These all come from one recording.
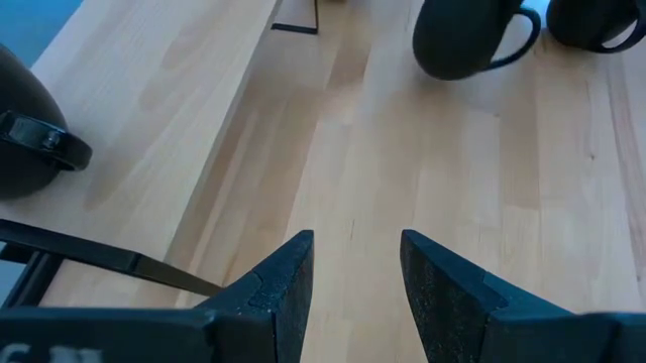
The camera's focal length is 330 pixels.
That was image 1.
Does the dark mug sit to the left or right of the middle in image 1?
left
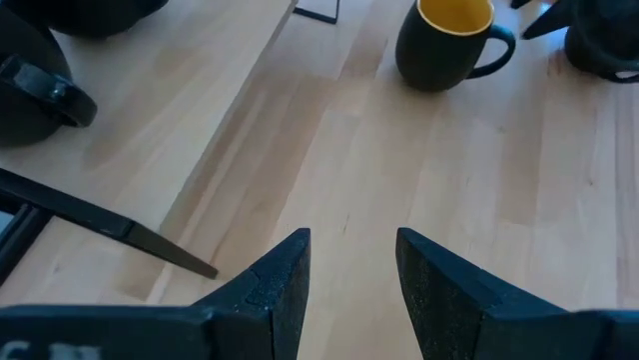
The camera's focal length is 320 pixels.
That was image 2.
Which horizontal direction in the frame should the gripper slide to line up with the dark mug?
right
